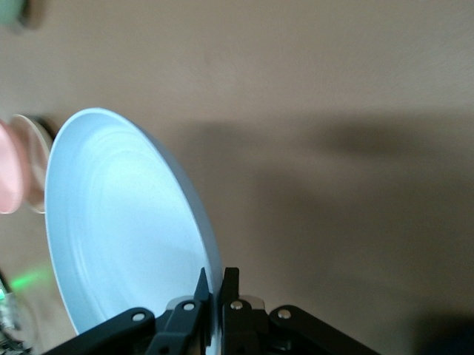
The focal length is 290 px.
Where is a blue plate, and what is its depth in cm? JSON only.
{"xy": [132, 242], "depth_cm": 21.4}
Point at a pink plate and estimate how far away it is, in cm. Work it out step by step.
Position in the image: (15, 175)
Endpoints: (15, 134), (15, 210)
Span in the image = 210 - 134 = 76 px
Actual span ≈ 14.0 cm
Depth = focal length × actual span / span in the image = 290 × 14.0 / 76 = 53.4 cm
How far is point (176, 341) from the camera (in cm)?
8.9
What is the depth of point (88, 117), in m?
0.18
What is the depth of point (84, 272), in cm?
23.6
